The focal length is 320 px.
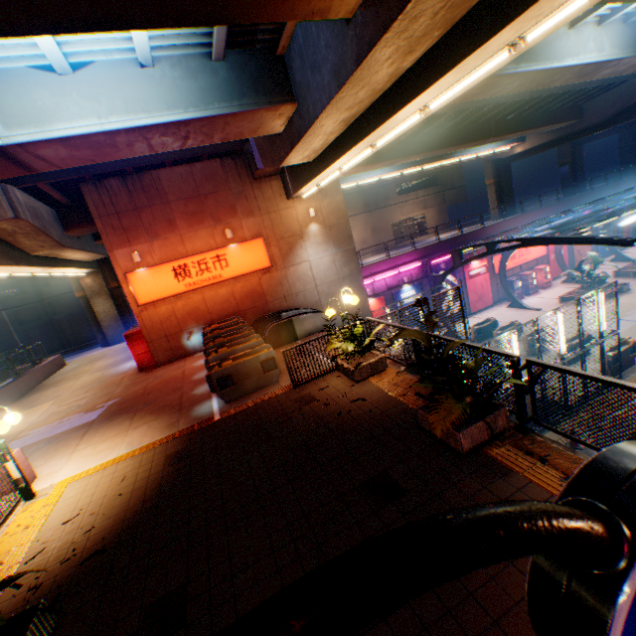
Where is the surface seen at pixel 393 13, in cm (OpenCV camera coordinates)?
(121, -491, 512)

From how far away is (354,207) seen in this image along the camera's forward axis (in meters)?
45.3

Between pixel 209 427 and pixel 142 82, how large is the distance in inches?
346

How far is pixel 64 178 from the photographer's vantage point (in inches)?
537

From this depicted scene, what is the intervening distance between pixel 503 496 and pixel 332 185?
16867 mm

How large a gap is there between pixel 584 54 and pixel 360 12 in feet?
44.3

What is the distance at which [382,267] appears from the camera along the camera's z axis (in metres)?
24.5

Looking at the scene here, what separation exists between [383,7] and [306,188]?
9.74 metres

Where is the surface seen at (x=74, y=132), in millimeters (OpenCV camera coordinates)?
(-5748, -4367, 7492)

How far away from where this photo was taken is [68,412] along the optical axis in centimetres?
1270

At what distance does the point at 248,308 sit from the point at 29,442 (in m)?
9.95

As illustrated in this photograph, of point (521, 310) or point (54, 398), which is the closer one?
point (54, 398)

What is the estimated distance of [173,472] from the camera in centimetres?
680

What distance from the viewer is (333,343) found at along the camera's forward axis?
882 cm

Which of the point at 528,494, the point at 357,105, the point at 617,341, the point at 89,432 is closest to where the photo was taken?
the point at 528,494

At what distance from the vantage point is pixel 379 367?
8.53m

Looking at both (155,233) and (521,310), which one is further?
(521,310)

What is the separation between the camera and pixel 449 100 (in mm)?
7910

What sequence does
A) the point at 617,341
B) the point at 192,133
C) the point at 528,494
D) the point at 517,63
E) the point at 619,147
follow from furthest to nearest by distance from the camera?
the point at 619,147, the point at 617,341, the point at 517,63, the point at 192,133, the point at 528,494

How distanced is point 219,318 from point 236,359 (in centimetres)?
764

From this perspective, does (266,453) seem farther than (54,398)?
No

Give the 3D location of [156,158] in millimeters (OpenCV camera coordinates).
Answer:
(-7490, -7398, 14750)

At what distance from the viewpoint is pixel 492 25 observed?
17.1 feet
